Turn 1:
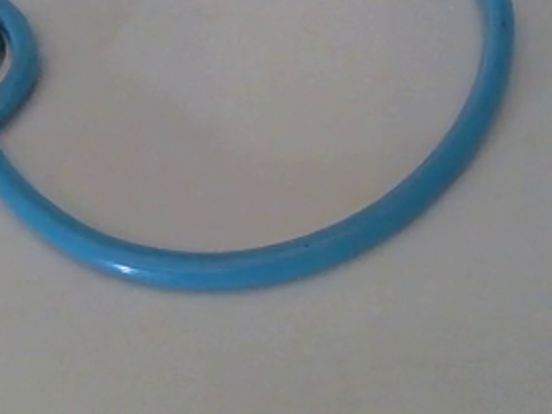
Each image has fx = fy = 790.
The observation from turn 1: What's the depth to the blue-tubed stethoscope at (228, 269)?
0.191 metres
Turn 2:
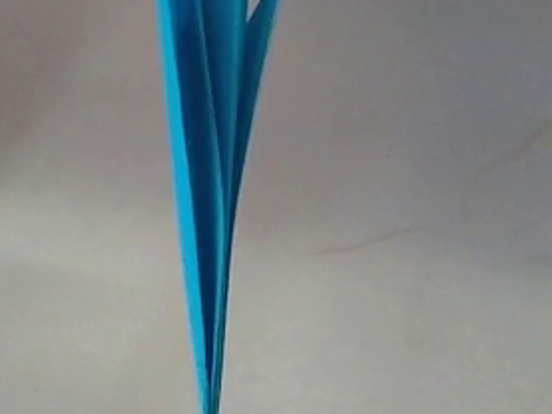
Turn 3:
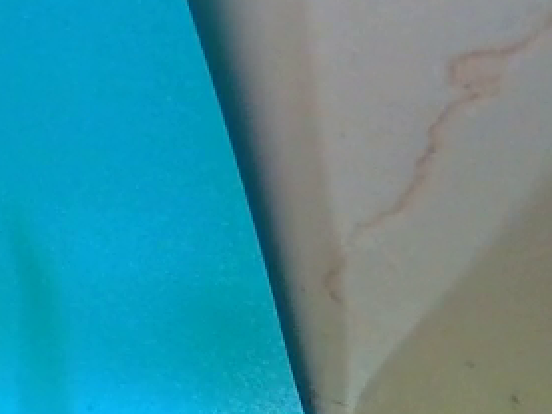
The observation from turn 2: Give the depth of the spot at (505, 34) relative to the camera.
0.253 metres
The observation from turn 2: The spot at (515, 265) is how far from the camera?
0.244 metres
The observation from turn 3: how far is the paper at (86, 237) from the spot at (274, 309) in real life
0.032 metres
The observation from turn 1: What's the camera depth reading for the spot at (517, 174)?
0.209 metres
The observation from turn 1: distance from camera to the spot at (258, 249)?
0.195 metres
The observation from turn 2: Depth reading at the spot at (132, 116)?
0.312 metres
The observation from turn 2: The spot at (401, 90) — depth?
0.266 metres
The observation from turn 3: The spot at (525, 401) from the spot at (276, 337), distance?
0.029 metres
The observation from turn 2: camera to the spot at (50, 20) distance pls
0.338 metres
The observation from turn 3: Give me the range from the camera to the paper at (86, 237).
0.107 metres
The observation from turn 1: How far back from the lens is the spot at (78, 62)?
0.247 metres
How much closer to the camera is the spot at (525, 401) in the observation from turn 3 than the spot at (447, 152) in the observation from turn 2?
0.183 metres
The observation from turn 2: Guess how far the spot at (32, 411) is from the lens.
0.316 metres
